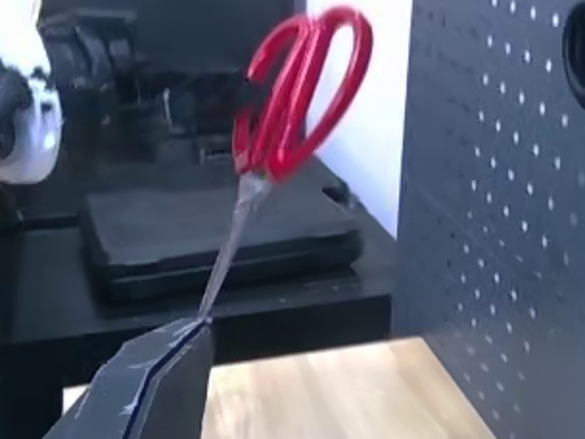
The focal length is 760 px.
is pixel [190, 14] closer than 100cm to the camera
No
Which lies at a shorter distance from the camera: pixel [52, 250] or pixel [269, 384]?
pixel [269, 384]
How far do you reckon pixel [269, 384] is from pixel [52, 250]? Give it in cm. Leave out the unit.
56.8
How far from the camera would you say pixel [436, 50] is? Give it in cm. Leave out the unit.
56.8
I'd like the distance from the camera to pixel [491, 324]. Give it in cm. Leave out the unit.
50.7
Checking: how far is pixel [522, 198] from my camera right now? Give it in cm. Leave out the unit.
45.9
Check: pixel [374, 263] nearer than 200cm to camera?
Yes
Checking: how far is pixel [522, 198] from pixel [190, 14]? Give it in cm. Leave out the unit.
114.9
